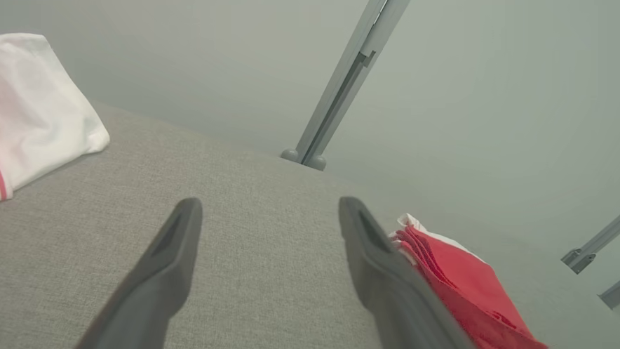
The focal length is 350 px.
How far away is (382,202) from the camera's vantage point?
0.481 meters

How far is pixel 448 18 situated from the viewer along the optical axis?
69.0cm

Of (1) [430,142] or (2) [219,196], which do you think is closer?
(2) [219,196]

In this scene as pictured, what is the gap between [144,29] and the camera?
592 mm

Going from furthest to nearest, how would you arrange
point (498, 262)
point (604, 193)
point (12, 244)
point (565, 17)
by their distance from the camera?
point (604, 193) > point (565, 17) > point (498, 262) > point (12, 244)

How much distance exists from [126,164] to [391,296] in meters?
0.300

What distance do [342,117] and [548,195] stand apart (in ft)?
2.142

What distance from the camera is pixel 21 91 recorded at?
9.89 inches

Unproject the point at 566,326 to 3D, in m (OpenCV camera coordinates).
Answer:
(0.302, 0.180, 0.440)

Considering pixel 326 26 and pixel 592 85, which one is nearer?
pixel 326 26

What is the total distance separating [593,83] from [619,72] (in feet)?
0.196

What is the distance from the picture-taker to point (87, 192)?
0.259 metres

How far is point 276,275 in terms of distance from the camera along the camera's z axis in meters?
0.282

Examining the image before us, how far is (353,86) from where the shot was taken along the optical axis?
74.3cm

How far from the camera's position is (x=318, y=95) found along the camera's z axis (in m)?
0.734

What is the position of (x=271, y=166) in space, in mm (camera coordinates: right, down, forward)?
(-50, -11, 437)

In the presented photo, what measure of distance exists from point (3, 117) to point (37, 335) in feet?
0.588

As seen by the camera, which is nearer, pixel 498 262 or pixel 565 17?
pixel 498 262

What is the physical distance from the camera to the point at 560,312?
46.7 centimetres

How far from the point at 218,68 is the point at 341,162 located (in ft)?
1.216

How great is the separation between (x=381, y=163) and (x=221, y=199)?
0.611m

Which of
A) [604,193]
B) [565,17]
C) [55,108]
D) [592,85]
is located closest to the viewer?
[55,108]

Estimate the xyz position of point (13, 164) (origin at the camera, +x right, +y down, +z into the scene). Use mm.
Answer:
(-223, -7, 236)
